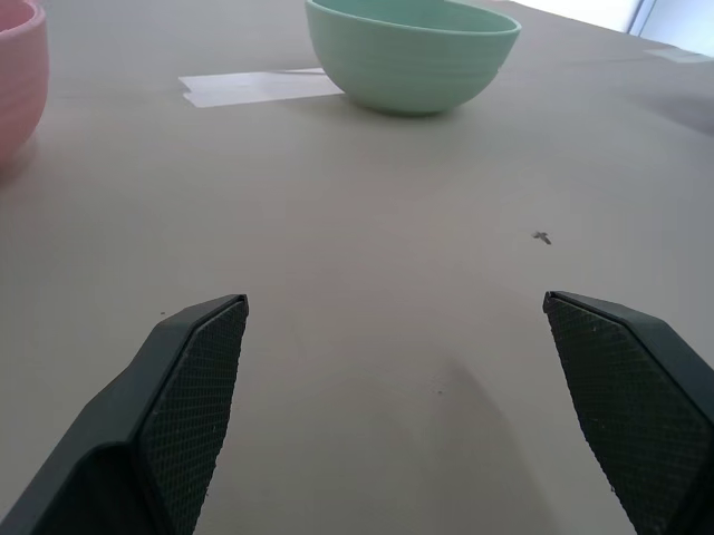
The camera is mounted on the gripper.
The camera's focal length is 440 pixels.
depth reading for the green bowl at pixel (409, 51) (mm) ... 250
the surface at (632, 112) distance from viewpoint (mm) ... 363
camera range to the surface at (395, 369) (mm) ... 133
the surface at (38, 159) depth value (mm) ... 213
